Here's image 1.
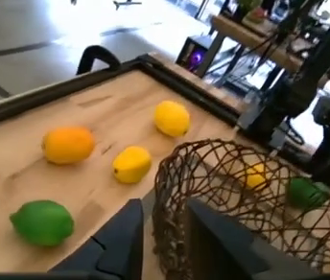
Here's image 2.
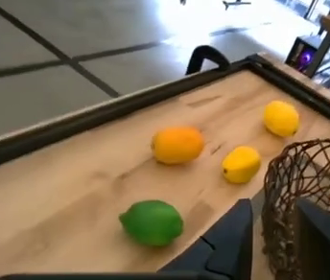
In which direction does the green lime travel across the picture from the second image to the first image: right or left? Left.
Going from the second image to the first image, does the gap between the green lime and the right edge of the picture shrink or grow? Grow.
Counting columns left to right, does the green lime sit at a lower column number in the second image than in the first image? No.
